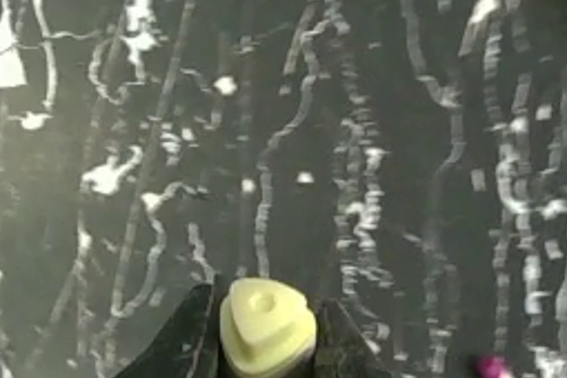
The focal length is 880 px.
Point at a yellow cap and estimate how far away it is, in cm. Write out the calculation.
Position in the image: (267, 323)
Edges: (267, 281), (267, 376)
Apparent size = 376 - 281 = 95 px
Real size ≈ 1.3 cm
Depth = focal length × real size / apparent size = 880 × 1.3 / 95 = 12.0 cm
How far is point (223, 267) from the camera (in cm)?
30.5
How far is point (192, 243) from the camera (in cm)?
29.6
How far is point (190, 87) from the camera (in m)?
0.294
